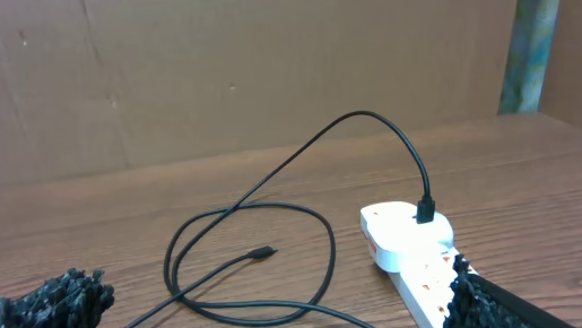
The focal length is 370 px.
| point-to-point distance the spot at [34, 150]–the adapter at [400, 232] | 592mm |
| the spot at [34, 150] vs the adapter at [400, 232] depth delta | 272mm |
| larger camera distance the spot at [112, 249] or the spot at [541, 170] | the spot at [541, 170] |
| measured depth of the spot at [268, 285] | 349mm |
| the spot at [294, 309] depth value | 323mm |
